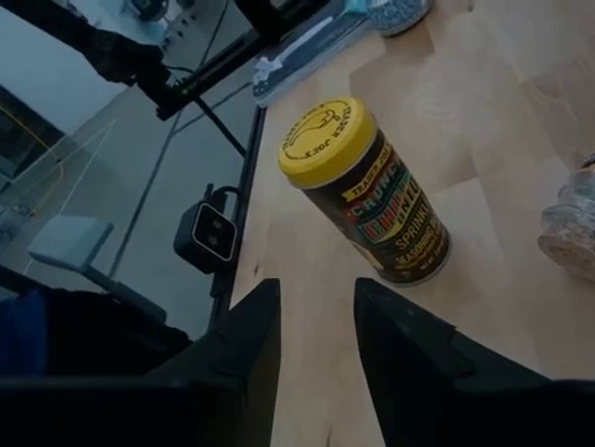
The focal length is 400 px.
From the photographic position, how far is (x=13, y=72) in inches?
158.06

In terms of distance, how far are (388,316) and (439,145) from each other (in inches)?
9.53

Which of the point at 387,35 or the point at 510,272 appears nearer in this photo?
the point at 510,272

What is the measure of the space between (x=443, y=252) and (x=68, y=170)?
4842 mm

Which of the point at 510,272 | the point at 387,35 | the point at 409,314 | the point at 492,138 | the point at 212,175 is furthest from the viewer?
the point at 212,175

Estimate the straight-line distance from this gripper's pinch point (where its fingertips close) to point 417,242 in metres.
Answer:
0.125

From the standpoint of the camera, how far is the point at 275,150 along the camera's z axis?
43.6 centimetres

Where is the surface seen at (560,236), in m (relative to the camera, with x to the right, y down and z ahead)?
(0.113, 0.006, 0.177)

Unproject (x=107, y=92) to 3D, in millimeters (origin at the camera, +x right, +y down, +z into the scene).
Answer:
(-2168, -1489, 4442)

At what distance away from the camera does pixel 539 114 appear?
0.849ft

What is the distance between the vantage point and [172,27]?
16.466ft

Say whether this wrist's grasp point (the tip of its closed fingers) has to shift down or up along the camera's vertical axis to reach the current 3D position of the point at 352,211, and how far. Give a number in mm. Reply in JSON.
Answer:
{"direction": "up", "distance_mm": 25}

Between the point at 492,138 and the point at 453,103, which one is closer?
the point at 492,138

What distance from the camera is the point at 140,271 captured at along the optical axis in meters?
2.225

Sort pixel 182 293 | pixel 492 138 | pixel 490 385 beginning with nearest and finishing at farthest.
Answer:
1. pixel 490 385
2. pixel 492 138
3. pixel 182 293

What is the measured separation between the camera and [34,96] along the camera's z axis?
4.190m

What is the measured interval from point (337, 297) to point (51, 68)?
4.979 m

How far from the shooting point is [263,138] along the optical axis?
471mm

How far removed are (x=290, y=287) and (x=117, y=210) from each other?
309.8cm

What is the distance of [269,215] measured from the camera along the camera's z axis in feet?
1.220

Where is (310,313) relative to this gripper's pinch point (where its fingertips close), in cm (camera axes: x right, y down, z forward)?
(0.3, 4.2, 16.5)

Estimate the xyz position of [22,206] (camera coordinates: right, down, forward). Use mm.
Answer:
(-3139, -192, 4394)

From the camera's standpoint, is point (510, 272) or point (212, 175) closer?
point (510, 272)

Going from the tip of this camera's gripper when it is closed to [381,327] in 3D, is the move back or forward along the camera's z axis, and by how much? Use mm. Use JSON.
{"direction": "back", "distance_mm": 27}

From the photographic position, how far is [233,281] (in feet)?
1.136

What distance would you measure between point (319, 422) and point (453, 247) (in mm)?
127

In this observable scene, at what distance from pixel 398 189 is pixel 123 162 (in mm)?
3845
